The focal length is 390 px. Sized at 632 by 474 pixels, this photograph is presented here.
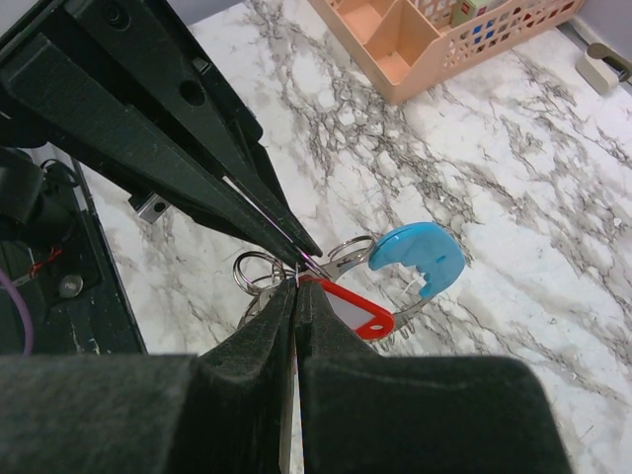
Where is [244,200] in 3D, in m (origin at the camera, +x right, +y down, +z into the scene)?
(-0.029, -0.015, 0.156)

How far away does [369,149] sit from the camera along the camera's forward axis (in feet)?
1.700

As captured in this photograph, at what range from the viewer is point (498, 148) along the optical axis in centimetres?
50.5

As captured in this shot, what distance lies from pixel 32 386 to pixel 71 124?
0.127m

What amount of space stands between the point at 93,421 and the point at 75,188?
59.5 centimetres

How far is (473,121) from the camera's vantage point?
1.710 feet

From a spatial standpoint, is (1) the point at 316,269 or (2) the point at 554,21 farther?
(2) the point at 554,21

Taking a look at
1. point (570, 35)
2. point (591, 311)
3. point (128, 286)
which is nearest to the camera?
point (591, 311)

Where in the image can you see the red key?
(351,308)

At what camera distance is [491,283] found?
1.459 feet

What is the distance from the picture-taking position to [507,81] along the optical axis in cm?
54.0

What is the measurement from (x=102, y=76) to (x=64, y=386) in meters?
0.136

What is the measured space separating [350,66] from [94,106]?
500 mm

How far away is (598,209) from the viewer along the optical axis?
0.466 m

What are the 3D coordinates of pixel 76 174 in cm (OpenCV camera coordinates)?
(-33.6, -9.0, 53.7)

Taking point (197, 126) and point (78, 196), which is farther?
point (78, 196)

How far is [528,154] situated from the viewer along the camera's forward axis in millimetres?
498

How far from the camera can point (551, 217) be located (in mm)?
467
